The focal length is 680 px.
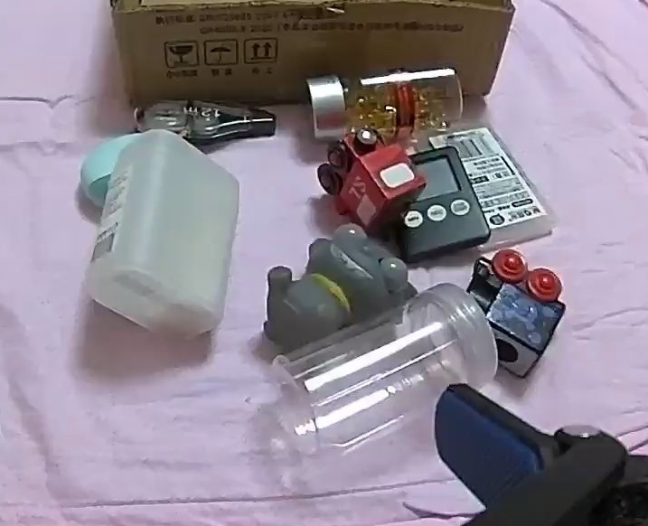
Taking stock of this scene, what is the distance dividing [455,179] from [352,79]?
84 millimetres

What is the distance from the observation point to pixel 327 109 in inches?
15.07

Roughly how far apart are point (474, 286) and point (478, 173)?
0.089 meters

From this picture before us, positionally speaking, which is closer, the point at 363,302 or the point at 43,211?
the point at 363,302

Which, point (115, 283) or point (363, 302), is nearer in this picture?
point (115, 283)

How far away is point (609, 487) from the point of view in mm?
88

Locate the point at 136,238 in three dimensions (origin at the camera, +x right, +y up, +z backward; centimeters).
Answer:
(-8.0, 1.1, -28.3)

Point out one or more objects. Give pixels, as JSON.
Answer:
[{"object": "clear jar", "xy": [378, 377]}]

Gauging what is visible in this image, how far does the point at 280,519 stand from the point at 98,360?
114mm

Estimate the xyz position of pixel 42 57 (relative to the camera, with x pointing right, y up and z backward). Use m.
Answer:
(-0.197, 0.147, -0.432)

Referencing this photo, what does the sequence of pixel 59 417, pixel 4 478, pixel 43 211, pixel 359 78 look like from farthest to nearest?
pixel 359 78
pixel 43 211
pixel 59 417
pixel 4 478

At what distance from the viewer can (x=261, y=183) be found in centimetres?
38.4

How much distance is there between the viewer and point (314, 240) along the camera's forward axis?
0.338 m

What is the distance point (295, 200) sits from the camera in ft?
1.243

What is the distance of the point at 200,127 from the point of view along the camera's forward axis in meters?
0.395

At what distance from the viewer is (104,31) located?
1.493 feet

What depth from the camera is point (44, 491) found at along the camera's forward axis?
0.859 feet

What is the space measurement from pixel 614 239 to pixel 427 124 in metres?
0.137
